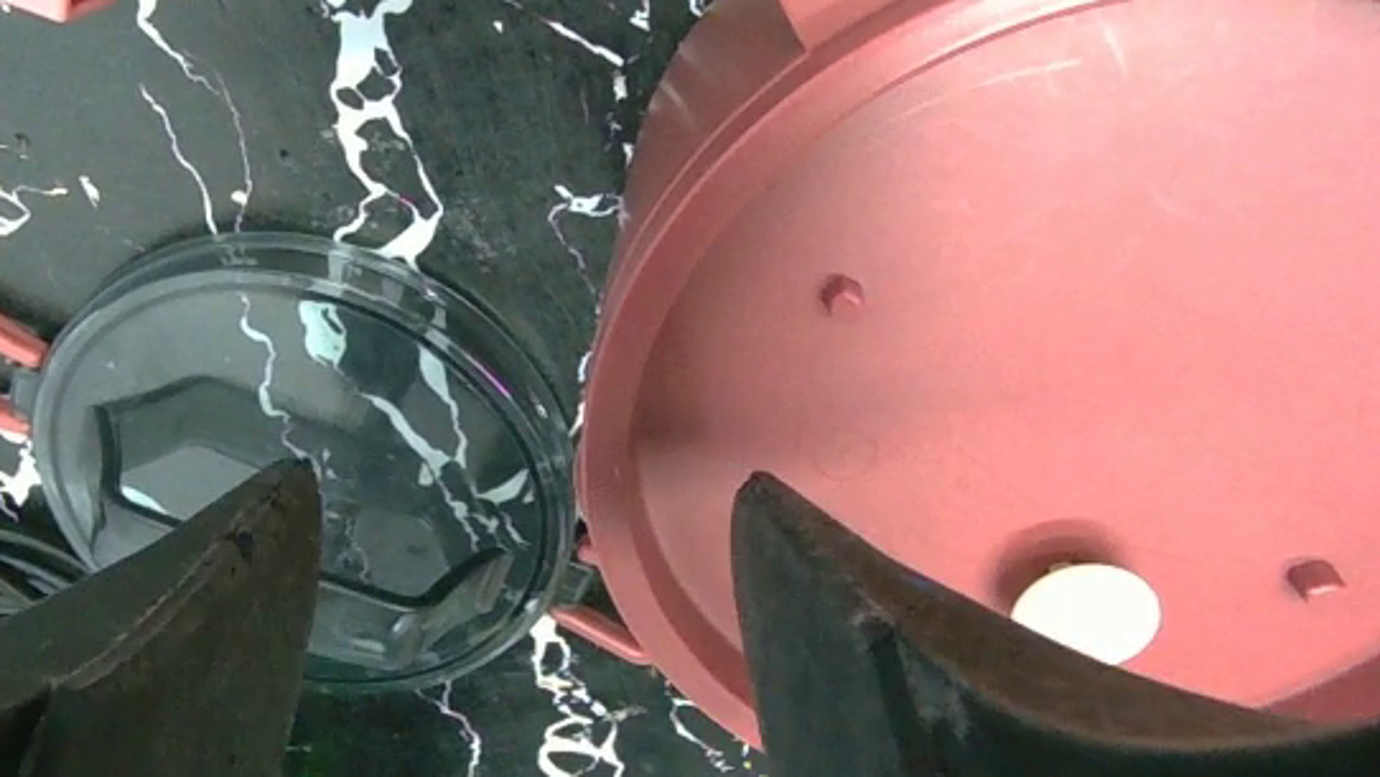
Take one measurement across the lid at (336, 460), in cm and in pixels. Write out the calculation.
Real size ≈ 14.1 cm
Endpoints: (77, 318), (555, 580)
Size in the image = √((555 - 77)² + (580 - 318)²) = 545 px
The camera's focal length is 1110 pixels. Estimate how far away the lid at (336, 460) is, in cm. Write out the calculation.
Distance from the camera = focal length · real size / size in the image = 1110 · 14.1 / 545 = 28.7 cm
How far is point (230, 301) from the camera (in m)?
0.273
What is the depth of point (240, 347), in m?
0.280
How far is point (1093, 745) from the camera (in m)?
0.055
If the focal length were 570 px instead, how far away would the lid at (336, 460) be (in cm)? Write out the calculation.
Distance from the camera = focal length · real size / size in the image = 570 · 14.1 / 545 = 14.7 cm
